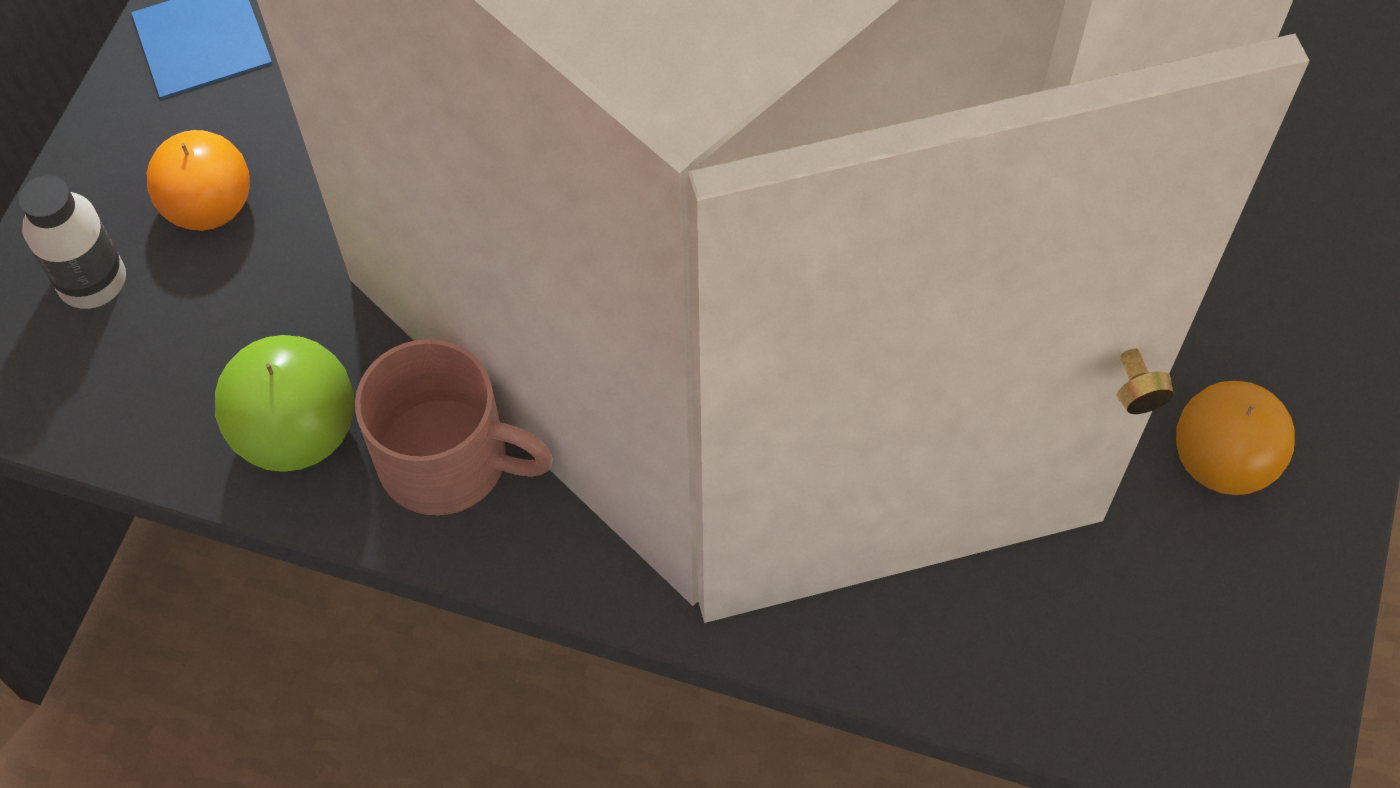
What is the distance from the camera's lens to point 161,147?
1.21 m

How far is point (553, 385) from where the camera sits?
3.380 feet

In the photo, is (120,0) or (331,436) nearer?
(331,436)

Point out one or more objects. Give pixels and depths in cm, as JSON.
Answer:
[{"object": "tile", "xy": [199, 42], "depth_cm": 131.0}, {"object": "bottle", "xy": [70, 243], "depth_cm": 115.3}]

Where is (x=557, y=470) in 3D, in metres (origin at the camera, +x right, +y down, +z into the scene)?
(-0.087, 0.047, 1.144)

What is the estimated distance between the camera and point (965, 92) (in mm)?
1007

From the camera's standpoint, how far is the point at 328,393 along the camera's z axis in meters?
1.11

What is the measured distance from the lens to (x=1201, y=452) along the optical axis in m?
1.11

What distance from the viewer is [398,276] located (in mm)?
1125

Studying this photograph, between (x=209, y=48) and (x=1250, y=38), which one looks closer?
(x=1250, y=38)

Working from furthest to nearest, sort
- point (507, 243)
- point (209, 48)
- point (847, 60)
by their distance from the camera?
point (209, 48) → point (847, 60) → point (507, 243)

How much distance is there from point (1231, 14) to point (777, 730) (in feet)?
2.83

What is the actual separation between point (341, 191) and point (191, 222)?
0.16 metres

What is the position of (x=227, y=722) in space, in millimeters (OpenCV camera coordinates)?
(-434, 302, 1724)

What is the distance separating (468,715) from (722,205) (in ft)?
3.59

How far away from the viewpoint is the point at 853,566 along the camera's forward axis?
109.0 cm

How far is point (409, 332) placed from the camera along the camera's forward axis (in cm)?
119.5

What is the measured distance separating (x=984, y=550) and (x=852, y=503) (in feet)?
0.50
